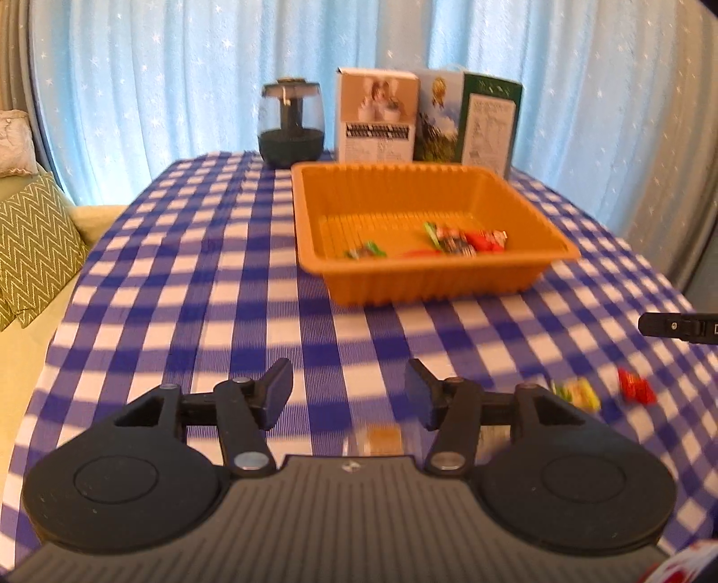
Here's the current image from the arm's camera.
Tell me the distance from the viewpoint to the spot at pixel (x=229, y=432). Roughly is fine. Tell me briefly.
The estimated depth of the spot at pixel (x=229, y=432) from the camera is 7 cm.
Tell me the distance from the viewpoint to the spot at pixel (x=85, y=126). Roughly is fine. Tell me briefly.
The estimated depth of the spot at pixel (x=85, y=126) from the camera is 79 cm.
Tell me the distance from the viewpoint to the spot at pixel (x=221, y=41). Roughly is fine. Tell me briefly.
The estimated depth of the spot at pixel (x=221, y=41) from the camera is 67 cm.
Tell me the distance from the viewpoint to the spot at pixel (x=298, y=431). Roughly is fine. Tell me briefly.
The estimated depth of the spot at pixel (x=298, y=431) from the camera is 20 cm.
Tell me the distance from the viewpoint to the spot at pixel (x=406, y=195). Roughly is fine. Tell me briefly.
The estimated depth of the spot at pixel (x=406, y=195) from the camera is 42 cm.
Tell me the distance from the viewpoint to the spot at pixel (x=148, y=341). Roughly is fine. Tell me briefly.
The estimated depth of the spot at pixel (x=148, y=341) from the camera is 24 cm.
